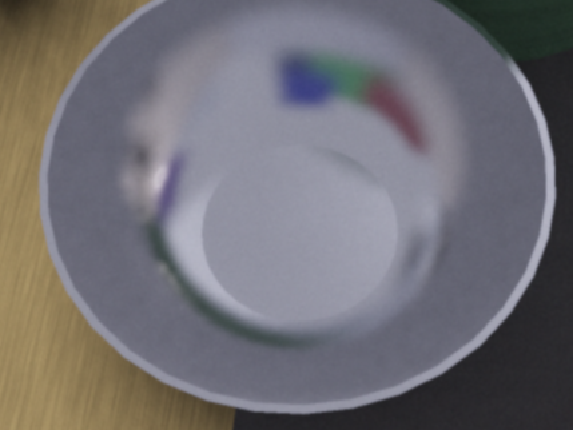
How far from the bowl at (297, 186) is pixel (202, 337), in centimetres? A rough figure will do. Number only.

8

Please give distance of pixel (552, 48) from pixel (465, 341). Use centimetres. A rough figure will do. Number only.

17

What's the spatial distance between pixel (82, 76) and pixel (80, 290), in centimetres? A rough figure will do. Number only.

9

Pixel (465, 341) and pixel (298, 275): how much farther off is the second one, in centimetres? A rough figure will do. Number only.

6

How far is pixel (489, 311) from pixel (298, 275), in centimetres? A rough figure will do. Number only.

9

between the bowl at (297, 186) and pixel (80, 290) which is further from camera

bowl at (297, 186)

Could you estimate how far pixel (552, 48) is from the camera, in centimetres? A rough figure will do. Number only.

53

